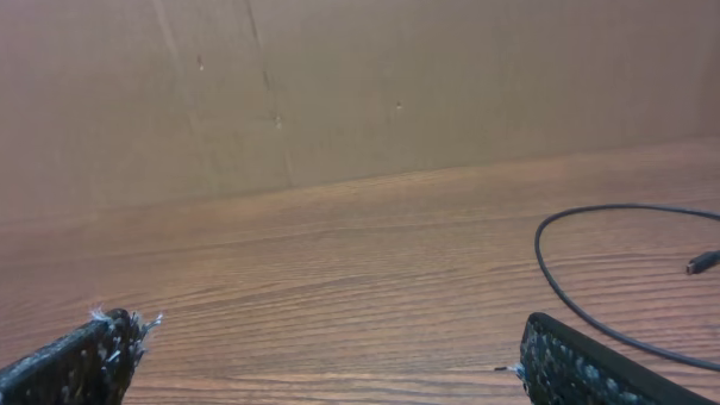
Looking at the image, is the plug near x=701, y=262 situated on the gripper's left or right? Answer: Right
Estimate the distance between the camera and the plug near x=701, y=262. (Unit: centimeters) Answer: About 33.4 cm
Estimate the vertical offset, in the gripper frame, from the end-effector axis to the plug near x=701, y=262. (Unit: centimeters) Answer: Down by 12.6 cm
